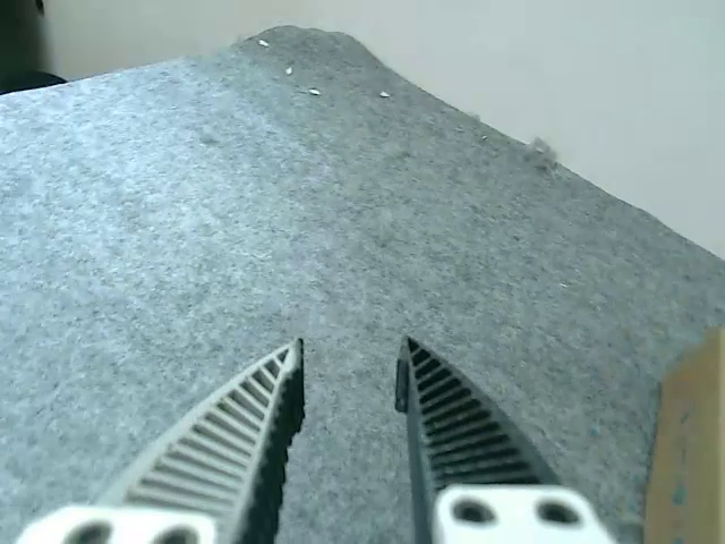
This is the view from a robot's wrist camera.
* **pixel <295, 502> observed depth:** 20 centimeters
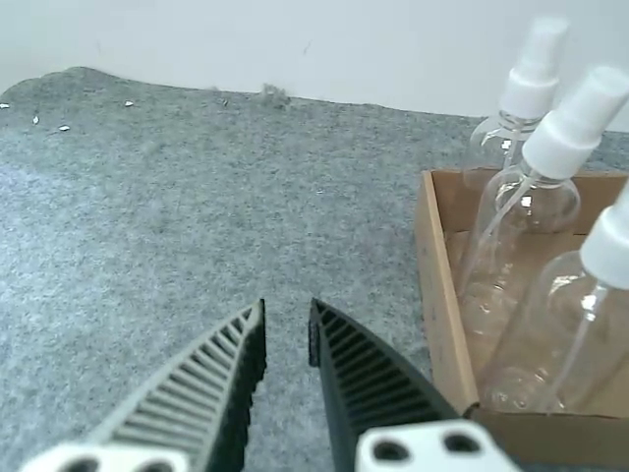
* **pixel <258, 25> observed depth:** 43 centimeters
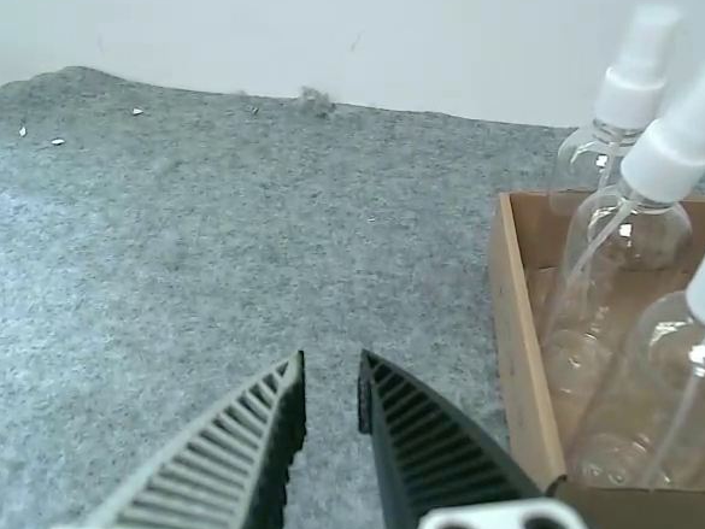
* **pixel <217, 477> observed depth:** 9 centimeters
